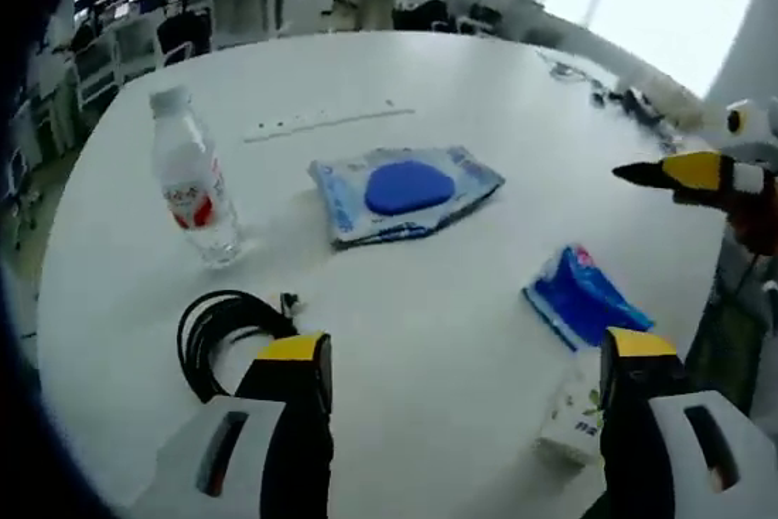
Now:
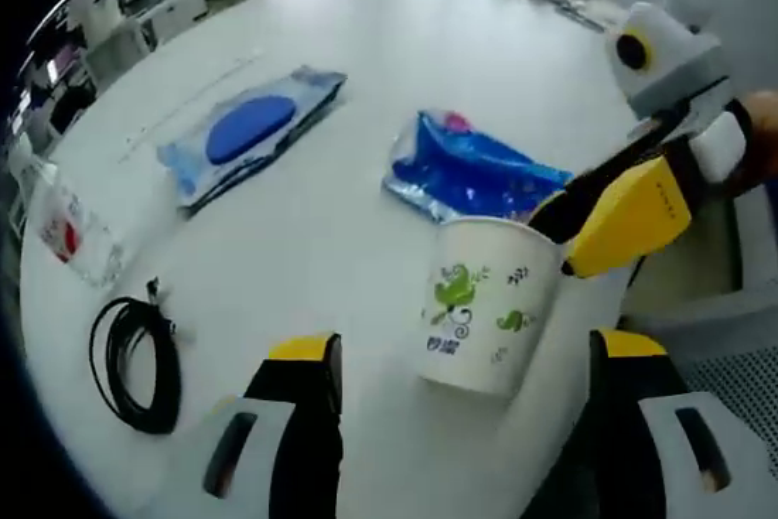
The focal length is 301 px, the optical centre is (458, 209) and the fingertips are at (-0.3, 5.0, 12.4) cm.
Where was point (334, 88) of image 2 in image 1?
[493, 188]
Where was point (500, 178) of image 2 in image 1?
[609, 315]
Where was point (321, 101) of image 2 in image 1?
[481, 196]
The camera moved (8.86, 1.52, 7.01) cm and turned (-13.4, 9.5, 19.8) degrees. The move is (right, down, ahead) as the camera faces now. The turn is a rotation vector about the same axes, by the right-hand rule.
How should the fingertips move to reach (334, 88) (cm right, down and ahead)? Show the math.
In image 1: (493, 188)
Lens distortion: too large to triangulate
Depth by eye ≈ 27.7 cm
Right of the camera ≈ -12.9 cm
Down from the camera ≈ -12.6 cm
Offset = (right, down, depth) − fingertips = (-12.9, -12.6, 27.7) − (-0.3, 5.0, 12.4) = (-12.6, -17.6, 15.3) cm
Would the fingertips close on that exact spot? no
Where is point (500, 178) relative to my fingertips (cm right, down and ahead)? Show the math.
In image 1: (609, 315)
Lens distortion: too large to triangulate
Depth by eye ≈ 22.1 cm
Right of the camera = (x − centre x) × depth / focal length = (500 − 458) × 22.1 / 301 = 3.1 cm
Down from the camera = (y − centre y) × depth / focal length = (178 − 209) × 22.1 / 301 = -2.3 cm
Offset = (right, down, depth) − fingertips = (3.1, -2.3, 22.1) − (-0.3, 5.0, 12.4) = (3.4, -7.3, 9.7) cm
Would the fingertips close on that exact spot? no
